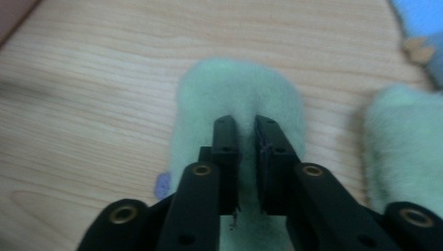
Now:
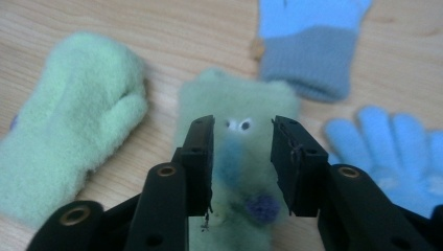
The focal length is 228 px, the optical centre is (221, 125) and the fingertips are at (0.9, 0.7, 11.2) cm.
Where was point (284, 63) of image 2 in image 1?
out of view
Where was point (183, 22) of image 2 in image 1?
[301, 29]
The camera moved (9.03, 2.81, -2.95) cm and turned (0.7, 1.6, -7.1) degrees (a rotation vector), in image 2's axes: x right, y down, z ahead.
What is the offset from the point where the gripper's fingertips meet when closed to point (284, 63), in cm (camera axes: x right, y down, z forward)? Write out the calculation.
Match in image 1: out of view, so can't triangulate
Depth ≈ 14.7 cm
Right of the camera = (x - centre x) · depth / focal length = (284 - 221) · 14.7 / 228 = 4.1 cm
Down from the camera = (y - centre y) · depth / focal length = (63 - 125) · 14.7 / 228 = -4.0 cm
Offset = (right, down, depth) - fingertips = (4.1, -4.0, 14.7) - (0.9, 0.7, 11.2) = (3.2, -4.7, 3.5) cm
Between the fingers? no
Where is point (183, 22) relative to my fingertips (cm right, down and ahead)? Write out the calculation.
Match in image 1: (301, 29)
Lens distortion: small
With the camera's turn undone = (301, 29) rotated by (-0.7, -1.6, 7.1) degrees = (304, 43)
Disparity in x = 304 - 183 = 121 px
Pixels from centre = 304 - 221 = 83 px
Depth = (focal length · move right - pixels from centre · move ahead) / disparity = (228 · 9.03 - 83 · (-2.95)) / 121 = (2058.84 - (-244.85)) / 121 = 2303.69 / 121 = 19.0 cm
Right of the camera = (x - centre x) · depth / focal length = (183 - 221) · 19.0 / 228 = -3.2 cm
Down from the camera = (y - centre y) · depth / focal length = (22 - 125) · 19.0 / 228 = -8.6 cm
Offset = (right, down, depth) - fingertips = (-3.2, -8.6, 19.0) - (0.9, 0.7, 11.2) = (-4.1, -9.3, 7.8) cm
Between the fingers? no
